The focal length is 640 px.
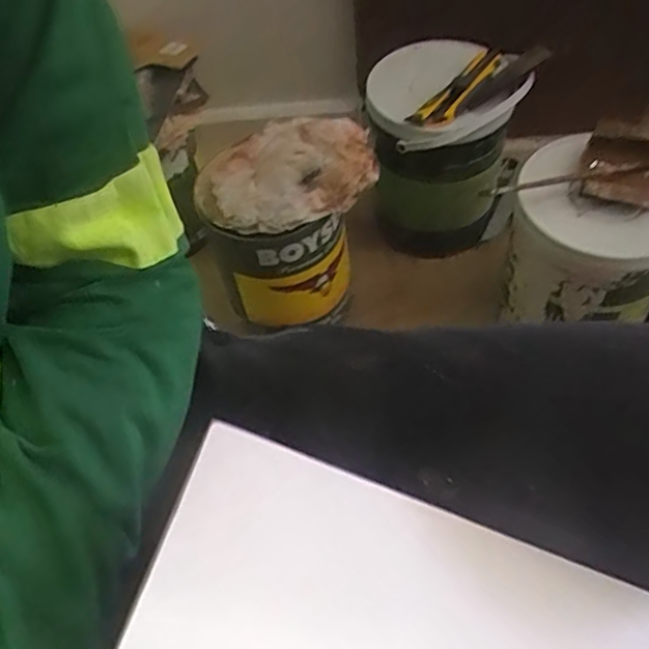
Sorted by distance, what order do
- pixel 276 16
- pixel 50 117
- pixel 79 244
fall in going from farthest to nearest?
1. pixel 276 16
2. pixel 79 244
3. pixel 50 117

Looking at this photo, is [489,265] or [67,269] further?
[489,265]

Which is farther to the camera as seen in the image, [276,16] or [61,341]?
[276,16]

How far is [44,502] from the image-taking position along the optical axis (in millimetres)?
265

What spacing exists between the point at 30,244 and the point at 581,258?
1.569ft

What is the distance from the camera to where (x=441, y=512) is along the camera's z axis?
275mm

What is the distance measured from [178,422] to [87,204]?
0.11 m

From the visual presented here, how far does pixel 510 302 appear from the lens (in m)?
0.71

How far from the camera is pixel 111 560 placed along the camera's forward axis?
28.1cm

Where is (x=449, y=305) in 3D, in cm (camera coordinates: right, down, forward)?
(16.8, -2.6, 86.7)

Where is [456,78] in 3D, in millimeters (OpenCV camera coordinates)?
(146, -272, 710)

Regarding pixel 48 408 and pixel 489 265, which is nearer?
pixel 48 408

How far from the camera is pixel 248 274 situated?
0.69m

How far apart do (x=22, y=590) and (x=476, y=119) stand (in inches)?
24.46

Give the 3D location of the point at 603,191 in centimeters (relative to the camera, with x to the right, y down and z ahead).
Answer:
(25.9, -12.4, 59.7)

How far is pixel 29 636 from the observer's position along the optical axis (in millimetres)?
242

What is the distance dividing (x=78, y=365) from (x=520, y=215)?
1.536ft

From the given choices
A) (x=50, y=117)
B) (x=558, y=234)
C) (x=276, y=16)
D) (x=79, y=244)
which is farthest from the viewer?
(x=276, y=16)

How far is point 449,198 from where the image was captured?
2.942ft

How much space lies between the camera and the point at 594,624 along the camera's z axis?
280 millimetres

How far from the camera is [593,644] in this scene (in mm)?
280

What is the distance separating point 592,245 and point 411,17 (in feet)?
1.53

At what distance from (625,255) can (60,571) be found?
0.51m
